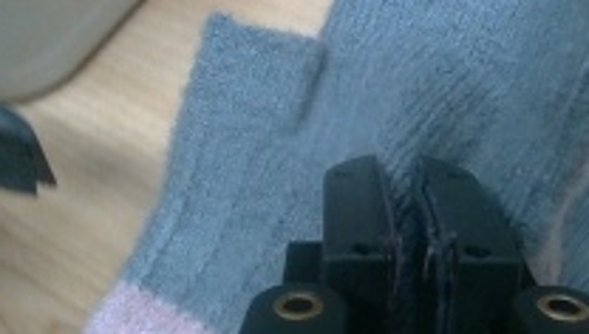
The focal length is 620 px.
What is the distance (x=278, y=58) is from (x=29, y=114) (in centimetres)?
14.0

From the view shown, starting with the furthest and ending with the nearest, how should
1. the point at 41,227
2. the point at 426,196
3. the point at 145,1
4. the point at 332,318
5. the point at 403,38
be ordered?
1. the point at 145,1
2. the point at 41,227
3. the point at 403,38
4. the point at 426,196
5. the point at 332,318

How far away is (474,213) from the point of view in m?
0.079

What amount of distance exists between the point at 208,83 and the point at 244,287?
0.138 feet

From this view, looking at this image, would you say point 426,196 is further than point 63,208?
No

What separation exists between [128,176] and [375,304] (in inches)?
5.66

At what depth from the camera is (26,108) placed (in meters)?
0.226

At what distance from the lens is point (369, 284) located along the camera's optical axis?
0.072 meters

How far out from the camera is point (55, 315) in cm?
18.3

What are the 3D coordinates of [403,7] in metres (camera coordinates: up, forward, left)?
(0.029, 0.113, -0.020)

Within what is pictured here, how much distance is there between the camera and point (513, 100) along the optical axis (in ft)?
0.313

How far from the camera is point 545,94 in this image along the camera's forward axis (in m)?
0.091

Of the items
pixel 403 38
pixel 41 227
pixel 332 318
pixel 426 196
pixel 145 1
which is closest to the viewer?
pixel 332 318

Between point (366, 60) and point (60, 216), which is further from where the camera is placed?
point (60, 216)

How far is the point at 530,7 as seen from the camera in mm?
99

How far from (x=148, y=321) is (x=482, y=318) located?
0.209 ft

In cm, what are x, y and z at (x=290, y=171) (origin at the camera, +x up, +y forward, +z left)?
(-0.1, 11.1, 0.1)

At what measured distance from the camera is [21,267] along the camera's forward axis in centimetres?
19.4

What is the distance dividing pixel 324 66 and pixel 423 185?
3.7 centimetres

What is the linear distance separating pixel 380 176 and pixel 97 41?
0.165 meters

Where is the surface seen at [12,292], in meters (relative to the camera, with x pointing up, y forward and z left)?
(-0.038, 0.190, 0.085)

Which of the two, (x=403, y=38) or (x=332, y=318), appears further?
(x=403, y=38)

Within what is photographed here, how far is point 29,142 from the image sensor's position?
133mm
